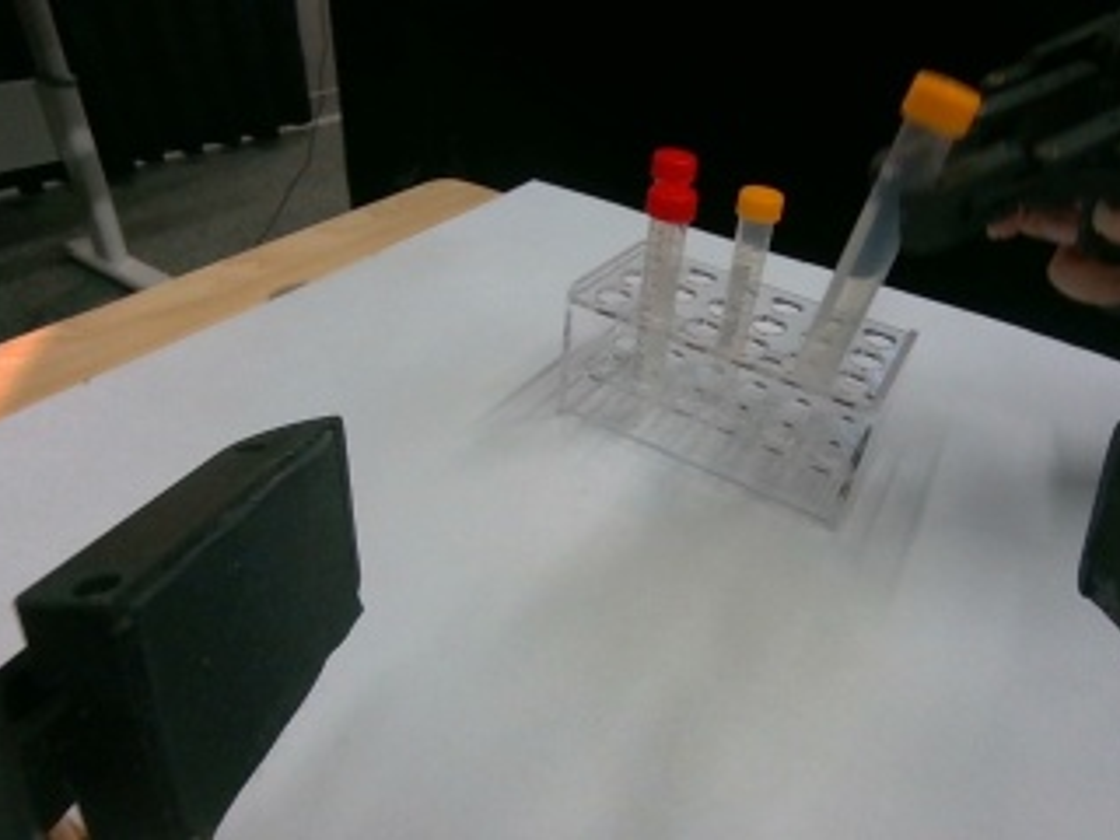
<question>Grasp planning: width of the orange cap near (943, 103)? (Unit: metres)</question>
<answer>About 0.020 metres</answer>
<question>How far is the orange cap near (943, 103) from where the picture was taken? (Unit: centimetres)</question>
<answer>About 22.5 centimetres</answer>
